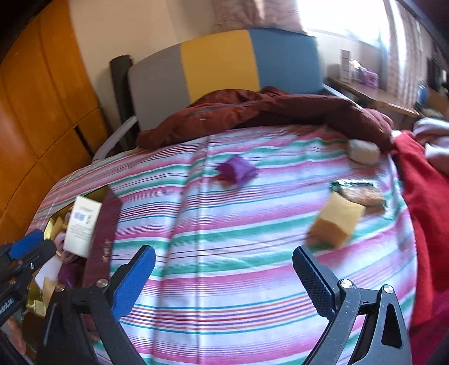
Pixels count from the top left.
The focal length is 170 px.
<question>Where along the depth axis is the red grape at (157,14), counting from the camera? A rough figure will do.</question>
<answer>no red grape visible</answer>
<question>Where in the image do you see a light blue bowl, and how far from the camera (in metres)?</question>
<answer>not in this picture</answer>
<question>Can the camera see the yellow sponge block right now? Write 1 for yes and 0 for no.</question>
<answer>1</answer>
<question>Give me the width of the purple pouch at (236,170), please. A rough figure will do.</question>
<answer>0.05 m</answer>
